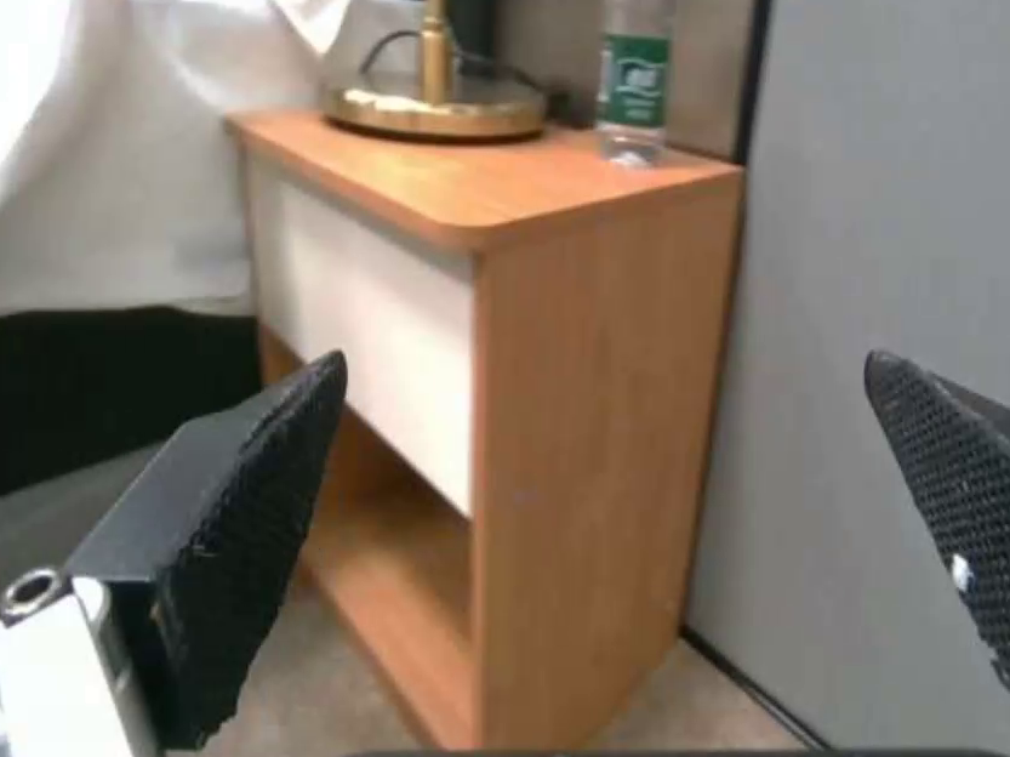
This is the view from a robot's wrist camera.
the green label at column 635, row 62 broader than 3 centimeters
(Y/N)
Y
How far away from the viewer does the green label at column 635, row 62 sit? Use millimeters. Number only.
497
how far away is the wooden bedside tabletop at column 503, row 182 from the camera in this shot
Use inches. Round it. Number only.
17
